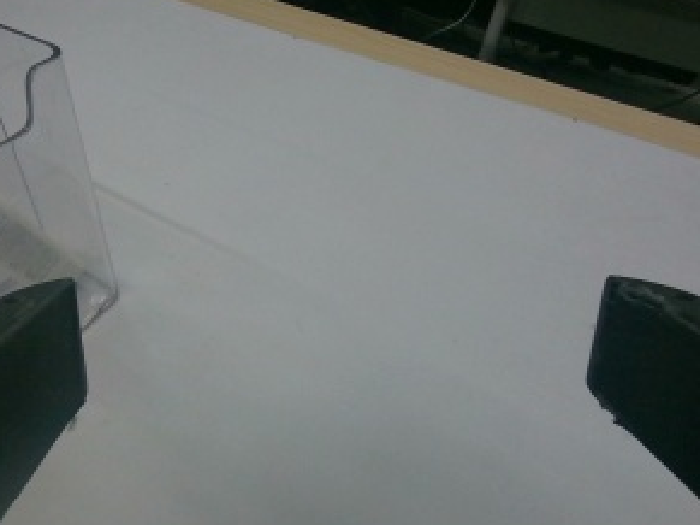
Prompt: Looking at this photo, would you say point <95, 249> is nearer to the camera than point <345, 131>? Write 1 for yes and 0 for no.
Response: 1

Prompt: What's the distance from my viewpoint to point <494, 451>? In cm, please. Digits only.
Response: 18.3

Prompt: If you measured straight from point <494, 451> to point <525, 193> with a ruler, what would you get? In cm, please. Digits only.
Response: 14.7

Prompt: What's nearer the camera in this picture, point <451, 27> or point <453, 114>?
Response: point <453, 114>

